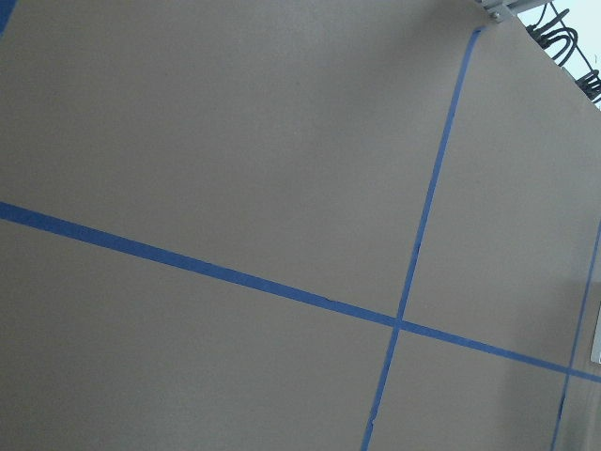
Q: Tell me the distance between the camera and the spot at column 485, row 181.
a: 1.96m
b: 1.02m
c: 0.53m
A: c
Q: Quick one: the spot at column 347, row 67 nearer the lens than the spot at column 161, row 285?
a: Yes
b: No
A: b
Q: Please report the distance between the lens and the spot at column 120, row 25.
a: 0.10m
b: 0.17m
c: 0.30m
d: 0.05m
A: c
